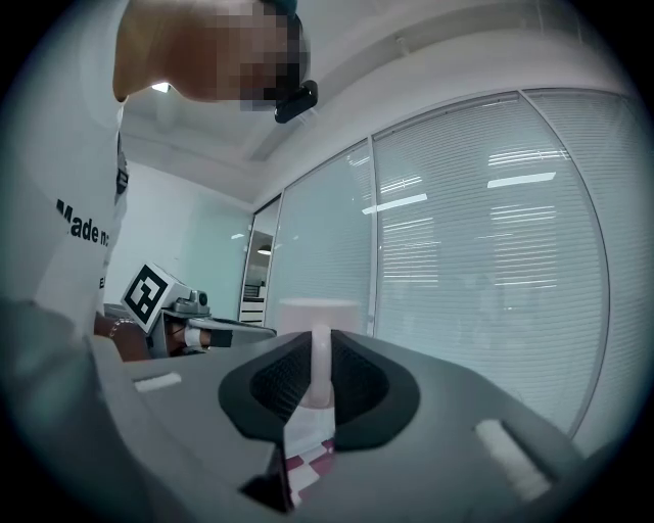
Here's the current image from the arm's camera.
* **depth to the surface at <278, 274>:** 61 inches
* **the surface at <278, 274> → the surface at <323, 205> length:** 33 inches
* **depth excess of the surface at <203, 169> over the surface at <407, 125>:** 46 inches
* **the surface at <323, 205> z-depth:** 50 inches
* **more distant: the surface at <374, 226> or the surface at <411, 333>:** the surface at <374, 226>
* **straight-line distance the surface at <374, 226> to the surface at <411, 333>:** 25 inches
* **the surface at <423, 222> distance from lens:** 28 inches
